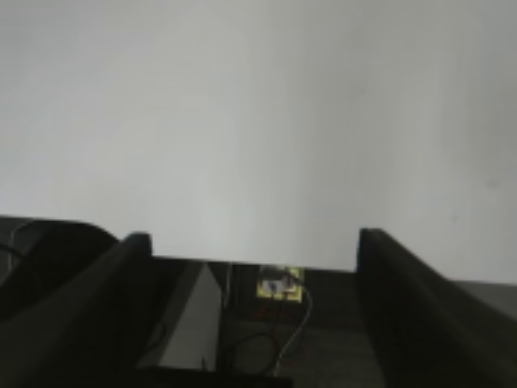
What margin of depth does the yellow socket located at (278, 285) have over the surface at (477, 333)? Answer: Measured from the camera, the yellow socket located at (278, 285) sits behind the surface at (477, 333) by 38 inches.
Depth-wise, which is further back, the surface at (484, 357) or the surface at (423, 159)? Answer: Checking the surface at (484, 357) against the surface at (423, 159), the farther from the camera turns out to be the surface at (423, 159).
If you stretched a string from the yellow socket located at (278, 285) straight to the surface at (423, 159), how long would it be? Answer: The real-world distance between the yellow socket located at (278, 285) and the surface at (423, 159) is approximately 31 inches.
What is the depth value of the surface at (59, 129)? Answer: The depth of the surface at (59, 129) is 13 inches.
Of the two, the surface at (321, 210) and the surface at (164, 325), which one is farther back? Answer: Of the surface at (321, 210) and the surface at (164, 325), the one with the larger depth is the surface at (164, 325).
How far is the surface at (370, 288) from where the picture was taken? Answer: Relative to the camera, the surface at (370, 288) sits at a depth of 4 inches.
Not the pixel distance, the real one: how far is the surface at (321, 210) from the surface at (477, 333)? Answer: The direct distance between the surface at (321, 210) and the surface at (477, 333) works out to 10 inches.
